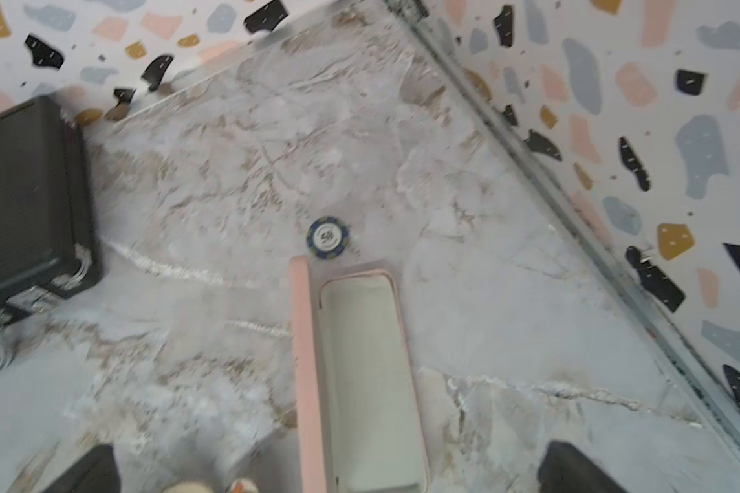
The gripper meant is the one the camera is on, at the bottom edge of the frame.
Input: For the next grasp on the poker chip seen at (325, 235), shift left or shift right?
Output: left
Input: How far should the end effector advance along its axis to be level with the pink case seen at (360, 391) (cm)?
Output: 19.4
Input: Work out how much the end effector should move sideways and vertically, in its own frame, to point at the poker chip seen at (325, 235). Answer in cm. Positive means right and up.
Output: -1.2, -10.9
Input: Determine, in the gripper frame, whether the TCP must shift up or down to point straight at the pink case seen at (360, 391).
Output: down
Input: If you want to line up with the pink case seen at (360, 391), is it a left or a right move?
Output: right
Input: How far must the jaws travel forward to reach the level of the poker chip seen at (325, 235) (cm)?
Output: 30.0
